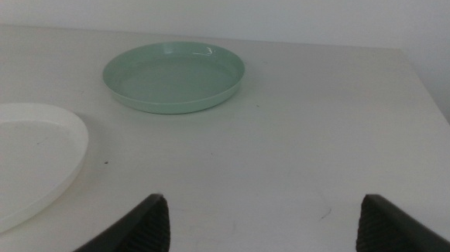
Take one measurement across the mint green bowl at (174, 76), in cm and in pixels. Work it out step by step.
Actual size: about 17.8 cm
Opposite edges: (102, 77), (242, 77)
Size in the image = 242 - 102 = 140 px
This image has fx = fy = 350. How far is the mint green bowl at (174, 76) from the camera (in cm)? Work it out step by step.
Depth = focal length * actual size / size in the image = 350 * 17.8 / 140 = 44.5 cm
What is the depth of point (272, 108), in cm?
43.3
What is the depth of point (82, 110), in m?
0.412
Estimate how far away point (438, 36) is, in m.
0.586
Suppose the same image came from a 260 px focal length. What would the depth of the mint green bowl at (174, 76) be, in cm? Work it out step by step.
Depth = focal length * actual size / size in the image = 260 * 17.8 / 140 = 33.1 cm
